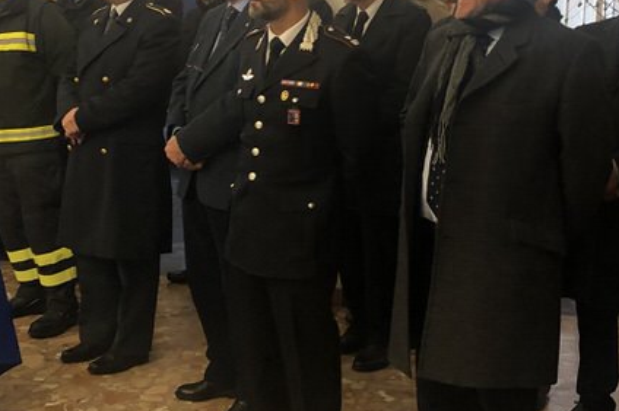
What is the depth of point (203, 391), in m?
4.295
